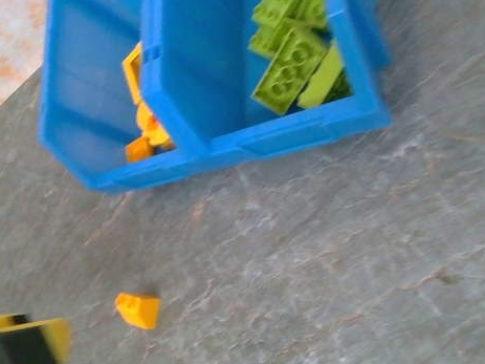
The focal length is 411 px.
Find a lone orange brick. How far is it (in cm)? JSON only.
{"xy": [138, 309], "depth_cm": 40.6}
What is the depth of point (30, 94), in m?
0.64
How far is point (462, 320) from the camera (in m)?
0.27
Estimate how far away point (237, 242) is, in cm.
38.3
